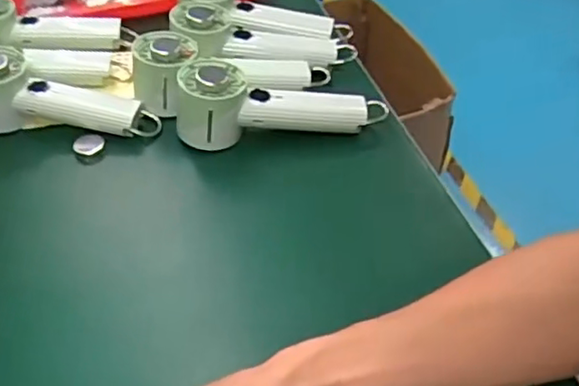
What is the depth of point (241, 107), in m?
0.545
